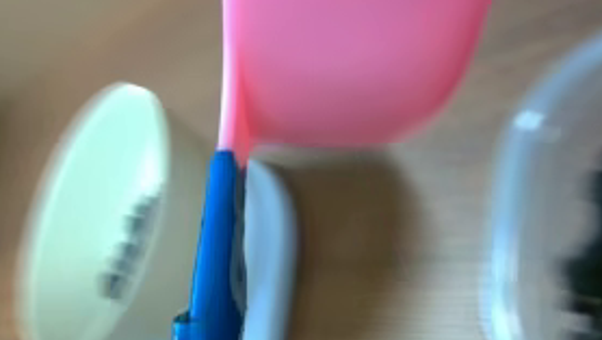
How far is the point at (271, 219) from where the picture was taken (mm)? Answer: 396 mm.
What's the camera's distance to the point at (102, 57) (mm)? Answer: 778 mm.
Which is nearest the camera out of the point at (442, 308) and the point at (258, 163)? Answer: The point at (442, 308).
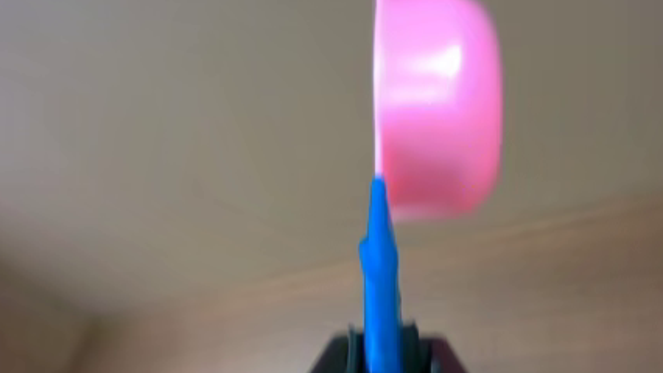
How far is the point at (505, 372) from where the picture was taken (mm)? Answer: 499 mm.
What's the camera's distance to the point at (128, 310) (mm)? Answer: 1003 mm.
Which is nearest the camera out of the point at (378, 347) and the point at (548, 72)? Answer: The point at (378, 347).
